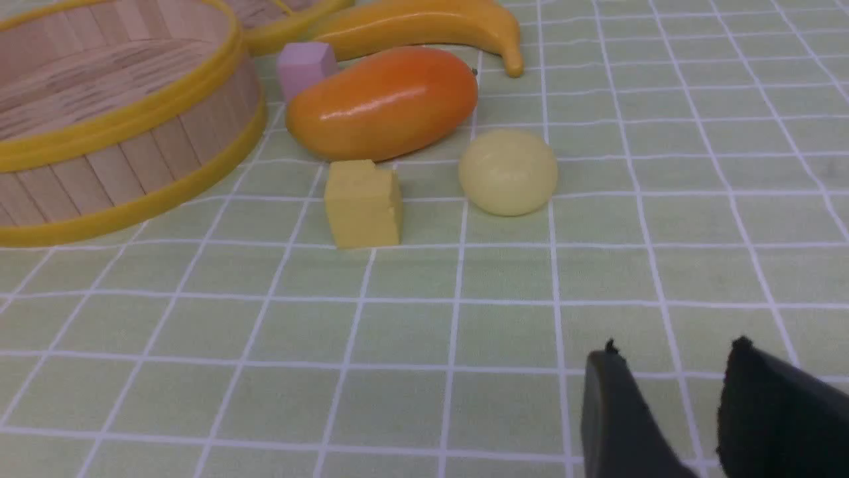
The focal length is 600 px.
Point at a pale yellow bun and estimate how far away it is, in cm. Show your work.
Pixel: (508, 172)
Edges: (459, 172), (558, 172)
Size in pixels = 558 − 459 = 99 px
True size ≈ 5.4 cm
Depth = focal length × true size / size in pixels = 600 × 5.4 / 99 = 32.7 cm
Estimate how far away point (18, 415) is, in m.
0.274
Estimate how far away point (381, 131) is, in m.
0.364
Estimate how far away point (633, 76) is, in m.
0.437
